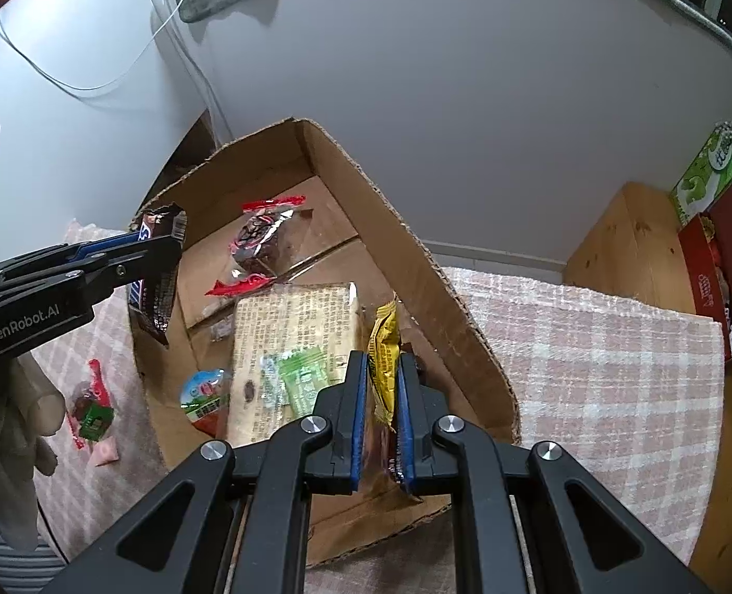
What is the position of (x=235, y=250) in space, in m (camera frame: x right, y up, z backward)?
(-0.092, 0.032, -0.212)

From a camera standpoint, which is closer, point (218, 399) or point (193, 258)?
point (218, 399)

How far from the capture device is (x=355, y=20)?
1.222 ft

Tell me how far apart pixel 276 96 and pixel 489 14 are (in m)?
0.440

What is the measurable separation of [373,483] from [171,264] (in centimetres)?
16.4

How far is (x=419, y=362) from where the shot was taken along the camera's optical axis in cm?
19.0

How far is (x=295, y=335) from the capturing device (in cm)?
17.2

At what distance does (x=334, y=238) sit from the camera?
23.4 centimetres

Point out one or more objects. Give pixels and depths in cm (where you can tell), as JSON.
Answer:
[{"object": "green box", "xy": [709, 170]}, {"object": "red box", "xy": [729, 274]}, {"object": "small red-trimmed sweet", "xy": [90, 410]}, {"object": "pink-and-white checked cloth", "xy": [583, 358], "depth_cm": 17.9}, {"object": "thin yellow packet", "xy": [386, 358], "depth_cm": 16.2}, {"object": "wooden shelf", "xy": [630, 242], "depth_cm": 48.6}]

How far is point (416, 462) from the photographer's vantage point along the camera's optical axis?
0.230 ft

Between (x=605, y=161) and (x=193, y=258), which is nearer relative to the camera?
(x=193, y=258)

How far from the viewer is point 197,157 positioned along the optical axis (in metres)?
0.691

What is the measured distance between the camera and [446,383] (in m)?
0.183

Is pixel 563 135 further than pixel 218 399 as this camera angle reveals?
Yes

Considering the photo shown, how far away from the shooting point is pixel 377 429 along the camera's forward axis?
5.78 inches

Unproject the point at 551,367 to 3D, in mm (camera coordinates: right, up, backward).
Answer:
(121, -47, -182)

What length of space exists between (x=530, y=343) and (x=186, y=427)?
22.4cm

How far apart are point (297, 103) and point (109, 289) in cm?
60.4
